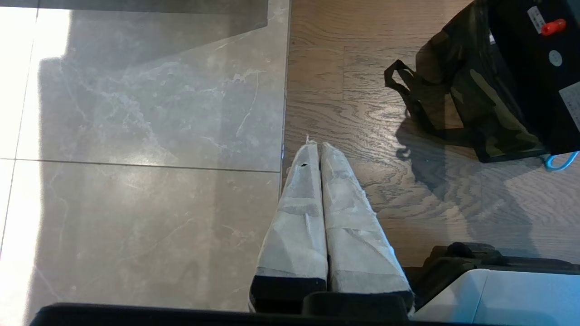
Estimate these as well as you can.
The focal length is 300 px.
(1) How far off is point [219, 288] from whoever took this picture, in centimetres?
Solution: 58.3 centimetres.
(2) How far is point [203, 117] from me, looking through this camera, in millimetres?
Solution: 629 millimetres.
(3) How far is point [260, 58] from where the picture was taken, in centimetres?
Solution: 64.3 centimetres.
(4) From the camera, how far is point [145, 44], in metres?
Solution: 0.651 metres.
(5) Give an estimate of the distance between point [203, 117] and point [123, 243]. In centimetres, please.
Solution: 30.6 centimetres.
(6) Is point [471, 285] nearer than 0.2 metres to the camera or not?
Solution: No.
